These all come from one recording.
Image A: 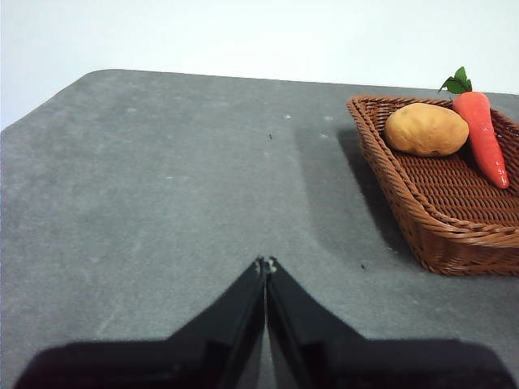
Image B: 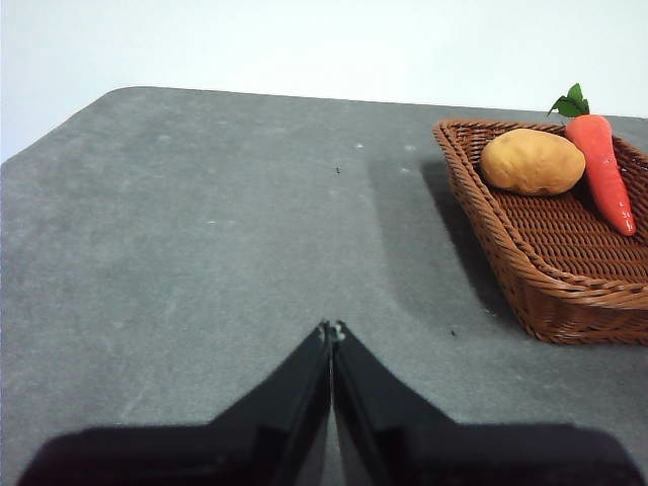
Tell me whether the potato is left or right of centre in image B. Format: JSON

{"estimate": "right"}

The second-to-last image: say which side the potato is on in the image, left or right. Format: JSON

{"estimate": "right"}

